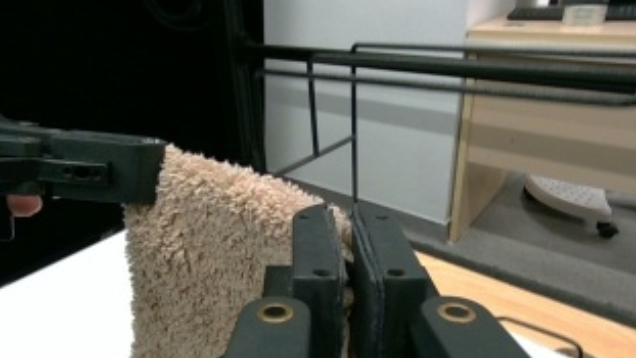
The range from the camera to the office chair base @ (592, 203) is 62.8 inches.
